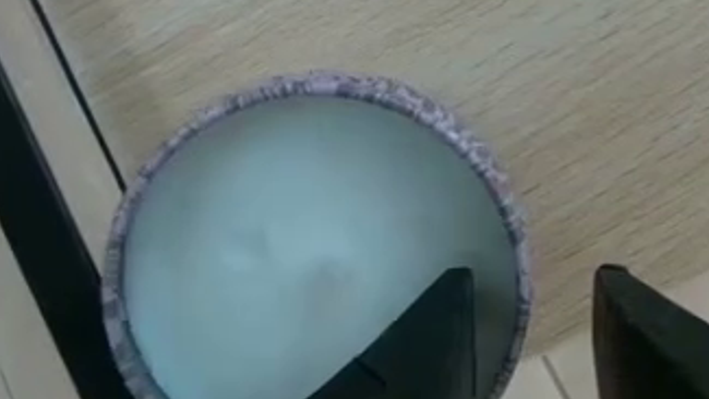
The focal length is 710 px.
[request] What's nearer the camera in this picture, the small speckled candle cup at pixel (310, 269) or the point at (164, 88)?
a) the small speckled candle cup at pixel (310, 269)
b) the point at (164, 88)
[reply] a)
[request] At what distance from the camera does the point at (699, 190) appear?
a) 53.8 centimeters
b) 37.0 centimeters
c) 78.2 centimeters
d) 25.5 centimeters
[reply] d)
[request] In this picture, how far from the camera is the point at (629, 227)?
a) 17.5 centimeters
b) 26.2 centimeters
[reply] b)
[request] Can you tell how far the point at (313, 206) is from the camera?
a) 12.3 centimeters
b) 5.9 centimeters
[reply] a)
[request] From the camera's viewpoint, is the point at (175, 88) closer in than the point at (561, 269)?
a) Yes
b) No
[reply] b)
